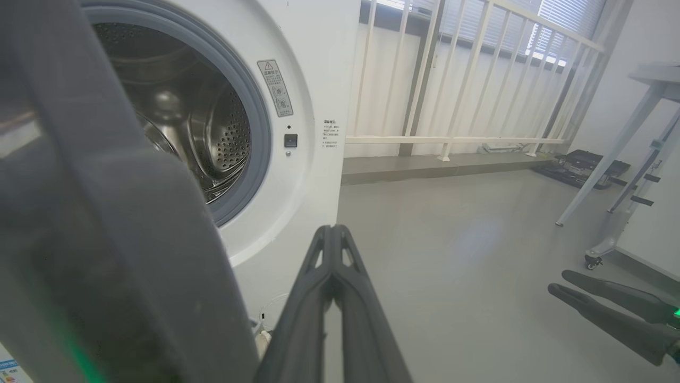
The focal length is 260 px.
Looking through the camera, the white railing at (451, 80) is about 1.5 m away.
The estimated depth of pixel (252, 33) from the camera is 0.3 m.
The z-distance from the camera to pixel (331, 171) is 0.5 m.
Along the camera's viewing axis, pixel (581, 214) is 1.4 m out.
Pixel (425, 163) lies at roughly 1.7 m from the camera.
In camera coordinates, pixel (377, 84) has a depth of 1.4 m.
